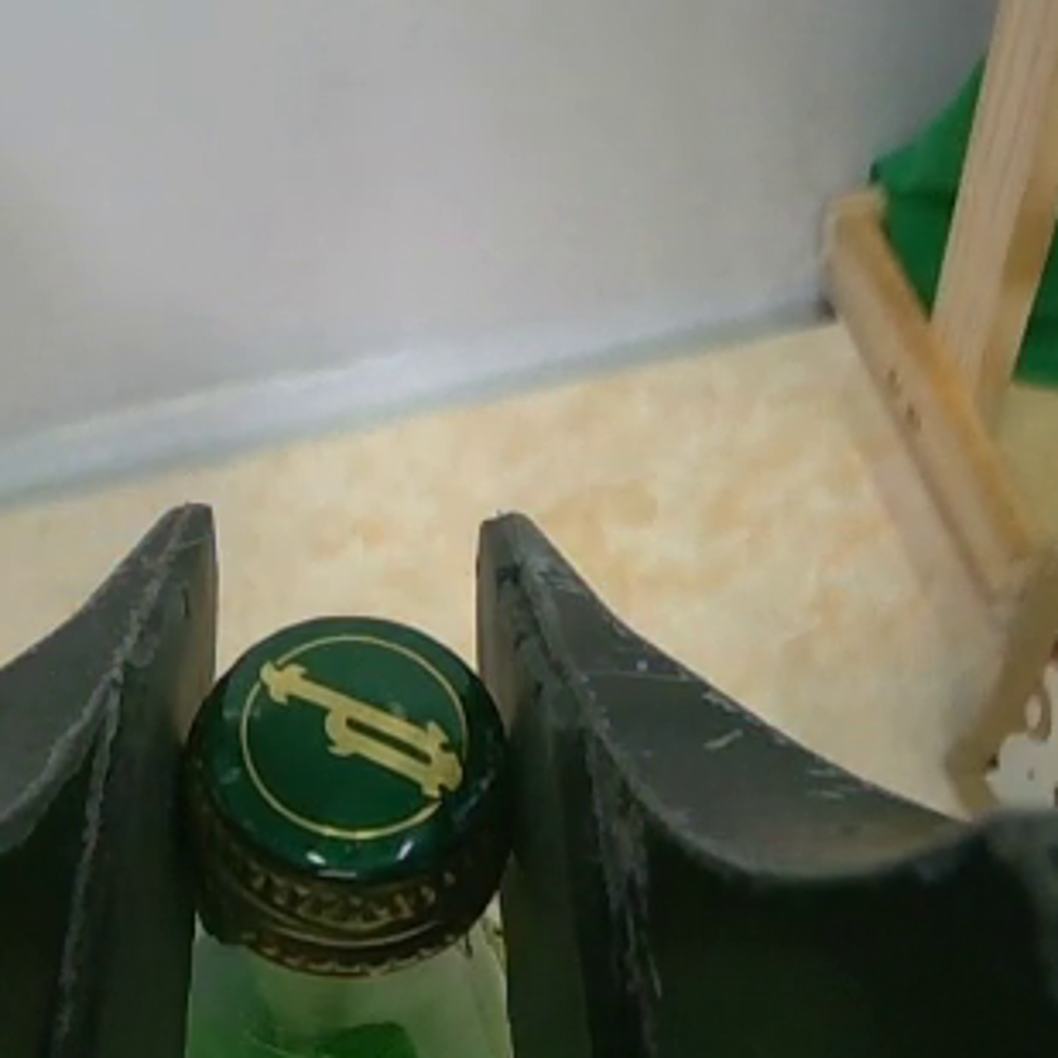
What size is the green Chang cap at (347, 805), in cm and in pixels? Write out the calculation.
True size: about 3.0 cm
Endpoints: (347, 618), (347, 970)
Size in pixels = 970 - 618 = 352 px
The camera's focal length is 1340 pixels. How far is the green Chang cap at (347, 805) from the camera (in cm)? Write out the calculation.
Depth = focal length * true size / size in pixels = 1340 * 3.0 / 352 = 11.4 cm
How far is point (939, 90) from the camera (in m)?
0.64
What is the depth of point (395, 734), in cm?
11.5
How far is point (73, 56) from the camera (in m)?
0.56
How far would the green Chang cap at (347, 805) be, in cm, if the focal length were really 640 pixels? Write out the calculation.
Depth = focal length * true size / size in pixels = 640 * 3.0 / 352 = 5.5 cm
